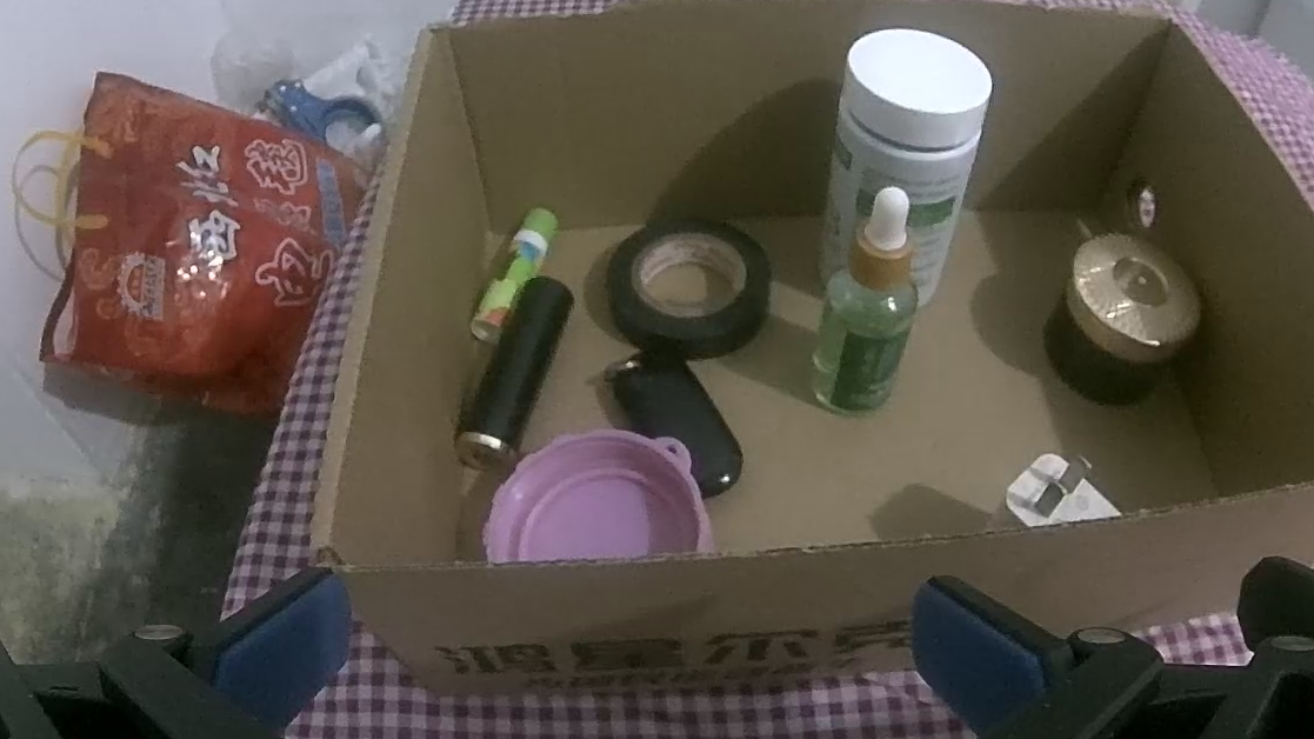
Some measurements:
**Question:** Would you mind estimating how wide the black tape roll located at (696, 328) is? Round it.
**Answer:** ~6 cm

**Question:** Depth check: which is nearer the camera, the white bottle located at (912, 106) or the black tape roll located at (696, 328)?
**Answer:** The white bottle

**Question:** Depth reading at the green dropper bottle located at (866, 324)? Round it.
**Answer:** ~27 cm

